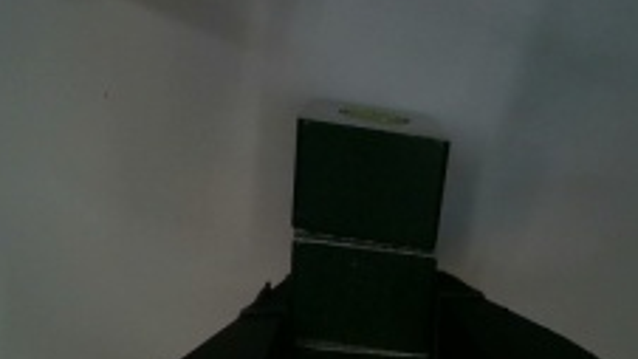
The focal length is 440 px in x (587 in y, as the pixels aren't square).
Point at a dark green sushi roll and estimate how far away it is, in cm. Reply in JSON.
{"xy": [371, 230], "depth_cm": 11.0}
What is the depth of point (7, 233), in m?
0.18
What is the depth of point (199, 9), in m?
0.15
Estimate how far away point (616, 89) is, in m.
0.14
